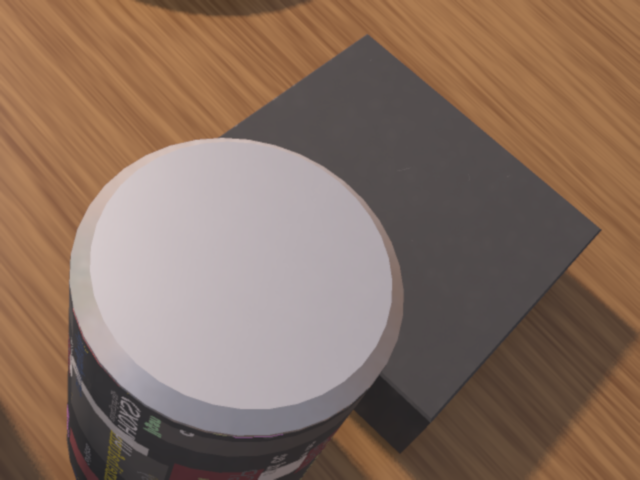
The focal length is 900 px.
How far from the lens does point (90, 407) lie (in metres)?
0.206

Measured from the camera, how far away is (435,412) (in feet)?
0.906

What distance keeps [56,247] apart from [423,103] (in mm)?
144

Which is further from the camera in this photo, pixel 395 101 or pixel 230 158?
pixel 395 101

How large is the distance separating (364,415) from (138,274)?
13.4cm

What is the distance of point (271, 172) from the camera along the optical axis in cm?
21.0

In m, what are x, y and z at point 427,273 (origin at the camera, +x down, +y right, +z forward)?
(0.011, 0.036, 0.302)

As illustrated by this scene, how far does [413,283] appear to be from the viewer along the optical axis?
29.8 centimetres

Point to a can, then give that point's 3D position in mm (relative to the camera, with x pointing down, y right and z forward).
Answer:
(223, 315), at (16, -20, 188)

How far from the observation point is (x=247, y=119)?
317 mm

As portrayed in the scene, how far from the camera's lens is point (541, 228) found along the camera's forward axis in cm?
32.4

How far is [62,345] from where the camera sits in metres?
0.292

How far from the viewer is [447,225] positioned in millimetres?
314

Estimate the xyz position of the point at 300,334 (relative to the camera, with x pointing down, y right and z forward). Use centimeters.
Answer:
(2.0, -0.4, 19.0)

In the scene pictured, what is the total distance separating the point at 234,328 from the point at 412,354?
0.109m

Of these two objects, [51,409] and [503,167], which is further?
[503,167]

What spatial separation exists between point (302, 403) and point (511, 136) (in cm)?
23.5

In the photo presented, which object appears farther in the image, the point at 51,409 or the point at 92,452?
the point at 51,409
